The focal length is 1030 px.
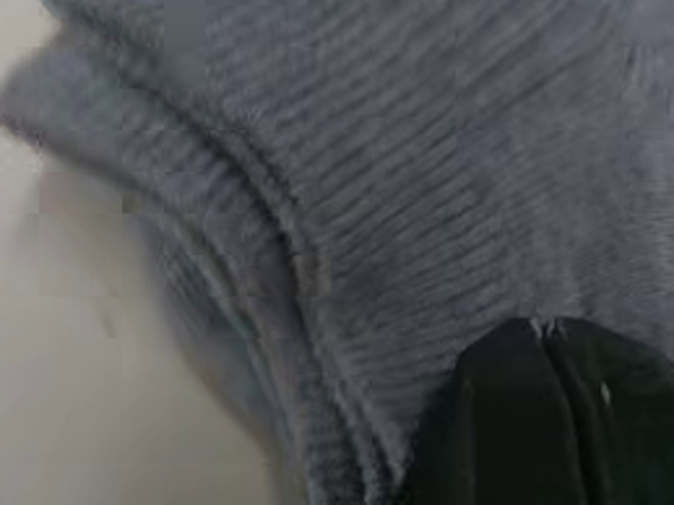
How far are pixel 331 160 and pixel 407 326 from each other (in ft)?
0.052

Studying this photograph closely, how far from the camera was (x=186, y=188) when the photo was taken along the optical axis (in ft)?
0.285

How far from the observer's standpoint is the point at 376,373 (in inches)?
3.45

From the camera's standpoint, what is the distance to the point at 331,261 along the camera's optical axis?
88 mm

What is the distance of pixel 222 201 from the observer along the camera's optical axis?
0.087 meters

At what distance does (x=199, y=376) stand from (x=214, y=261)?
1.06 inches

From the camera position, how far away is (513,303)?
0.090 metres

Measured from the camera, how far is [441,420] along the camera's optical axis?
0.075 metres

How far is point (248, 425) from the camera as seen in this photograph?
10.9 cm

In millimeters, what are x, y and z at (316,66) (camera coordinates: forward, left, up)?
(90, 2, 16)

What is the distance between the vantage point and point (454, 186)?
0.091m

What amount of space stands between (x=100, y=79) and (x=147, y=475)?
0.044 meters

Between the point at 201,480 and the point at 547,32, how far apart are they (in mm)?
58

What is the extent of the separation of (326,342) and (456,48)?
2.9 cm

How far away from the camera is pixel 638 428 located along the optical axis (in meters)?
0.069

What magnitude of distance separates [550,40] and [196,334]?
0.045 metres

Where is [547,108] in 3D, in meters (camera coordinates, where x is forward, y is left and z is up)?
(0.095, -0.020, 0.014)

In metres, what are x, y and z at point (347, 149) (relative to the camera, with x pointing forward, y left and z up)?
(0.089, -0.001, 0.009)
